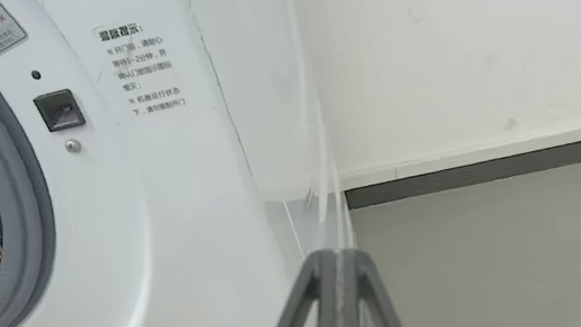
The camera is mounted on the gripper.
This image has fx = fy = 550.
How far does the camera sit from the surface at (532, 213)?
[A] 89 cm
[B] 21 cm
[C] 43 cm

A

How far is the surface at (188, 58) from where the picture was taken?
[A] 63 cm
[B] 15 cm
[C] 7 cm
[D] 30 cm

D

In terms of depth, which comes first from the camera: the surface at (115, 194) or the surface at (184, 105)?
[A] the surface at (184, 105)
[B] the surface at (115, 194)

A

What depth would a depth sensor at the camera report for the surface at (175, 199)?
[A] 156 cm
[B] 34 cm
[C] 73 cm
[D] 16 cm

B

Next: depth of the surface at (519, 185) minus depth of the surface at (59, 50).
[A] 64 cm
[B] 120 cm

A

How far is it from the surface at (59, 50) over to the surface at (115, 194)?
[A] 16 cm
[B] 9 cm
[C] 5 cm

B

